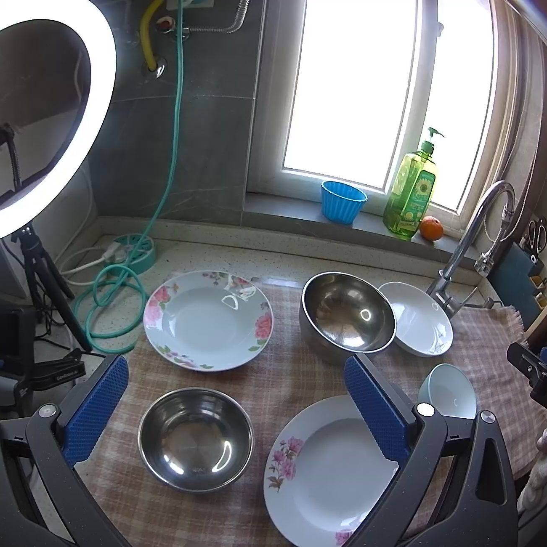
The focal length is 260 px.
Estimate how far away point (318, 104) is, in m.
0.483
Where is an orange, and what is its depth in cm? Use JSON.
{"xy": [431, 229], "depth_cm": 52.6}
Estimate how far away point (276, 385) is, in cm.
31.0
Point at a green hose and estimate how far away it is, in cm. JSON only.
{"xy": [115, 295], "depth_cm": 44.0}
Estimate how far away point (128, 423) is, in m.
0.252
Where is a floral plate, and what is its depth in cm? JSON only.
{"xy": [208, 320], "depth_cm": 38.0}
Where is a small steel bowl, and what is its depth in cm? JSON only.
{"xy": [196, 438], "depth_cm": 24.0}
